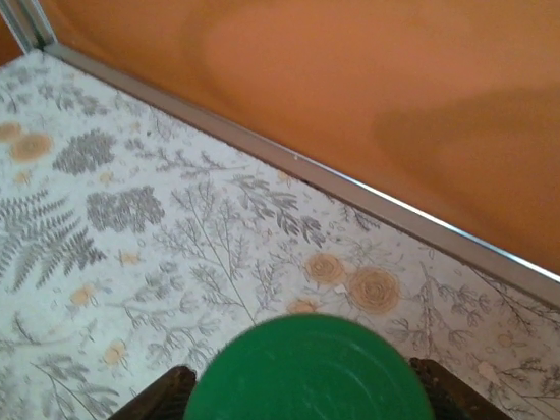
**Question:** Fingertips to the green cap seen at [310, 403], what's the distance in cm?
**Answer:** about 3 cm

